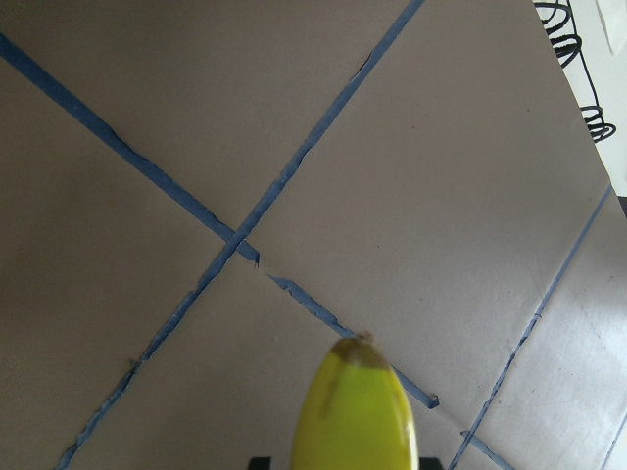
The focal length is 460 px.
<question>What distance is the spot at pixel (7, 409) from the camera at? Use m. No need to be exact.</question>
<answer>approx. 0.28 m</answer>
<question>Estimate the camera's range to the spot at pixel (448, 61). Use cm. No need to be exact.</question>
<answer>approx. 43 cm</answer>
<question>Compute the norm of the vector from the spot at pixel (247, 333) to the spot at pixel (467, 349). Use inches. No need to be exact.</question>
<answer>approx. 11 in</answer>
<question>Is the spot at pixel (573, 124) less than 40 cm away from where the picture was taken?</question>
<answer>no</answer>
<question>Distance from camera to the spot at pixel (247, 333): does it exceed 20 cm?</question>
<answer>yes</answer>
